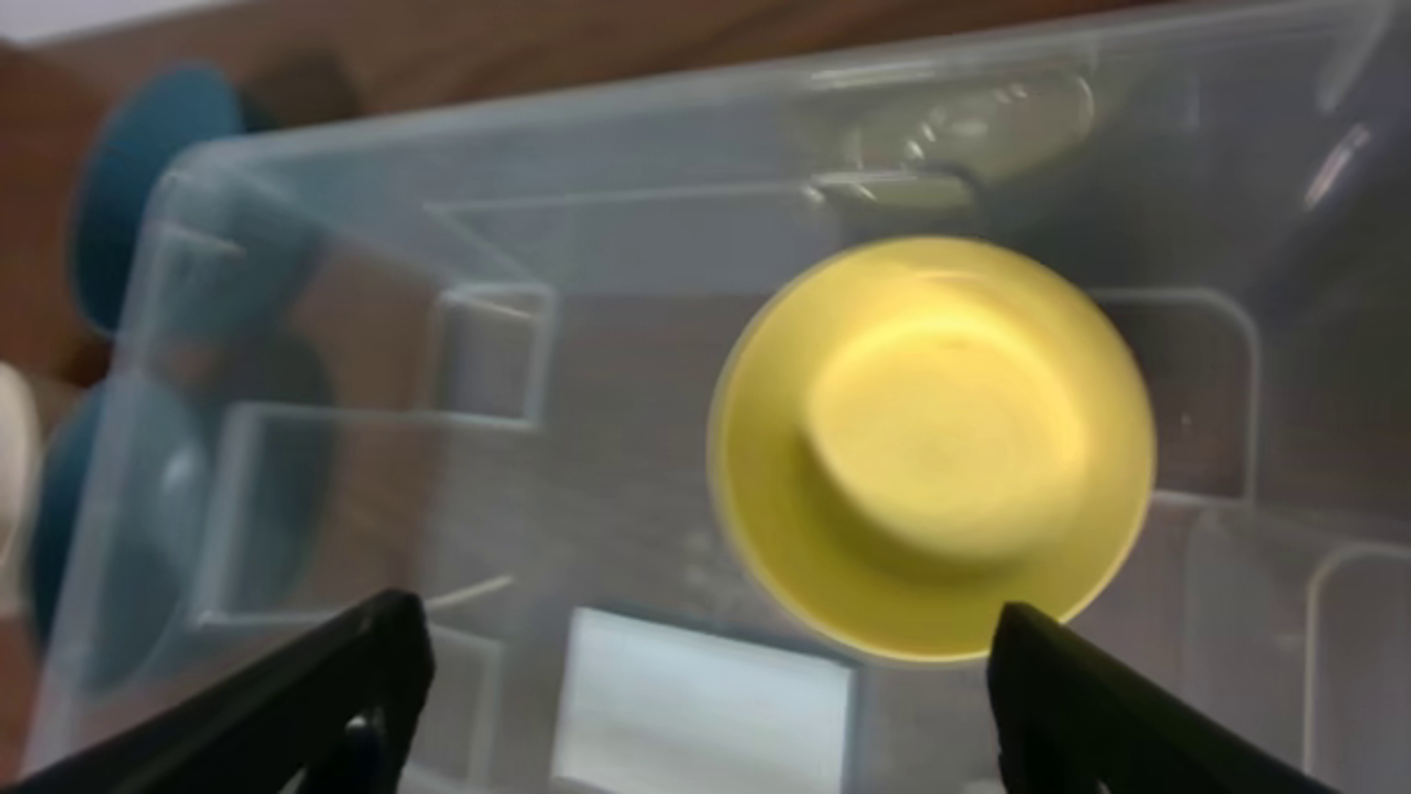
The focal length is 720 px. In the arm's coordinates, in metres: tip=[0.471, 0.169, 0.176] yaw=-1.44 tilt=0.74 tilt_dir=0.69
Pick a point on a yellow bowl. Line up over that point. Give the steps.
Yellow bowl: at (933, 437)
Spot straight below the gripper: (885, 590)
Offset right in the image ≈ 0.016 m
Offset up in the image ≈ 0.041 m
Image right, in the arm's axes = (cos(yaw), sin(yaw)) = (cos(-1.44), sin(-1.44)) = (0.130, -0.991)
Image up, in the arm's axes = (-sin(yaw), cos(yaw)) = (0.991, 0.130)
Move = offset right × image right + offset up × image up = 0.016 × (0.130, -0.991) + 0.041 × (0.991, 0.130) = (0.043, -0.011) m
New position = tip + move = (0.471, 0.169) + (0.043, -0.011) = (0.514, 0.158) m
Distance to move = √(0.043² + (-0.011)²) = 0.044 m
Lined up before moving (within 0.02 m)? 0.044 ≥ 0.02, so no
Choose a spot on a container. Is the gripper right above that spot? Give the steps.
Container: at (448, 294)
Spot straight below the gripper: (885, 590)
Offset right in the image ≈ -0.236 m
Offset up in the image ≈ 0.137 m
Image right, in the arm's axes = (cos(yaw), sin(yaw)) = (cos(-1.44), sin(-1.44)) = (0.130, -0.991)
Image up, in the arm's axes = (-sin(yaw), cos(yaw)) = (0.991, 0.130)
Move = offset right × image right + offset up × image up = -0.236 × (0.130, -0.991) + 0.137 × (0.991, 0.130) = (0.105, 0.252) m
New position = tip + move = (0.471, 0.169) + (0.105, 0.252) = (0.576, 0.421) m
Distance to move = √(0.105² + 0.252²) = 0.273 m
Lined up (within 0.02 m)? 0.273 ≥ 0.02, so no
